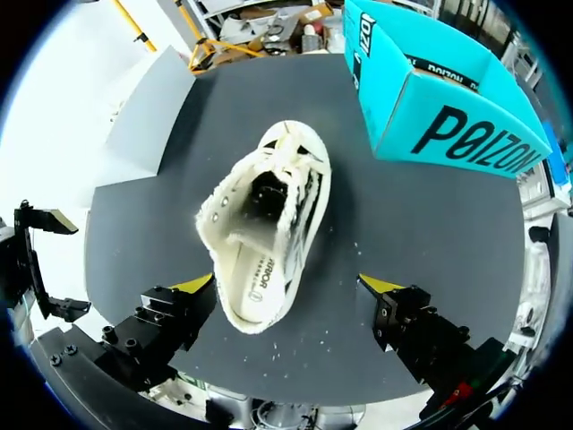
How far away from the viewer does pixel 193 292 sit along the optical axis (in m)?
0.08

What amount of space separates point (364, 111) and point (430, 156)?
12.2cm

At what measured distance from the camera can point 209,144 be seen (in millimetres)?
297

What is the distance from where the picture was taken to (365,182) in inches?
9.36

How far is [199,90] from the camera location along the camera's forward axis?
349 mm

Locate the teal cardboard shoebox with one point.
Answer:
(448, 107)

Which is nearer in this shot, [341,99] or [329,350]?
[329,350]

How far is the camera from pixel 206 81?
35.4 centimetres

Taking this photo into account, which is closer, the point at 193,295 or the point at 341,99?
the point at 193,295

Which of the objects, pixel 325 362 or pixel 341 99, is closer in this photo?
pixel 325 362

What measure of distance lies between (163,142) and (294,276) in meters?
0.36

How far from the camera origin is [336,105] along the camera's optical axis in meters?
0.27

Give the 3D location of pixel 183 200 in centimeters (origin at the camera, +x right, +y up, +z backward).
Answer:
(-17.4, 2.1, -28.1)

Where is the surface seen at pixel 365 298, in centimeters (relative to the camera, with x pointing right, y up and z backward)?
(4.5, -4.9, -9.4)

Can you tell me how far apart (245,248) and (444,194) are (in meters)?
0.29

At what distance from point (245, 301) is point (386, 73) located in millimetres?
294

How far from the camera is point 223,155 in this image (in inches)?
11.24

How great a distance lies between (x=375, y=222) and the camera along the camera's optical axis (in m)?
0.23
